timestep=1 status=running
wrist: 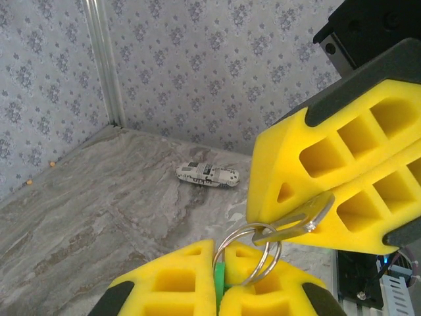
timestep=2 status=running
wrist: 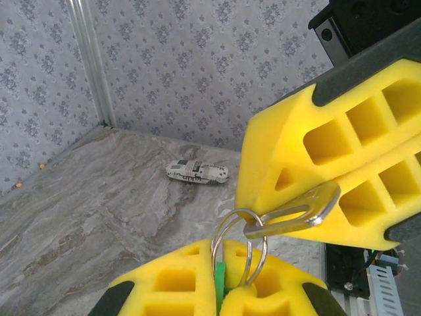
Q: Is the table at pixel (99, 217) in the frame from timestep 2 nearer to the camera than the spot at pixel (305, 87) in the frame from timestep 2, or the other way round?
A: The spot at pixel (305, 87) in the frame from timestep 2.
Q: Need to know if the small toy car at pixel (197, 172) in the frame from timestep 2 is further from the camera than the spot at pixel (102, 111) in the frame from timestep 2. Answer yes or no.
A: No.
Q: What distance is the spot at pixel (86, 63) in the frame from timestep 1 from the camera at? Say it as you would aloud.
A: Seven hundred sixty-eight millimetres.
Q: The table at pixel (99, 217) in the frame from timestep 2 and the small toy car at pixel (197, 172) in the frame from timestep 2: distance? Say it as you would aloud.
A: Two hundred forty-two millimetres.
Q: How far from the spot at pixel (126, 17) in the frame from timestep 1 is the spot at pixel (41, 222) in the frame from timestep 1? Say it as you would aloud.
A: Five hundred seventy-seven millimetres.
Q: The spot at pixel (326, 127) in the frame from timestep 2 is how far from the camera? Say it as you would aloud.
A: Seventy-one millimetres.
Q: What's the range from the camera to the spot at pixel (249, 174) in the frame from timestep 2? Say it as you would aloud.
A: Seventy-nine millimetres.
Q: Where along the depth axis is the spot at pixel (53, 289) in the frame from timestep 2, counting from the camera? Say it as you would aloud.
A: Four hundred thirty-seven millimetres.
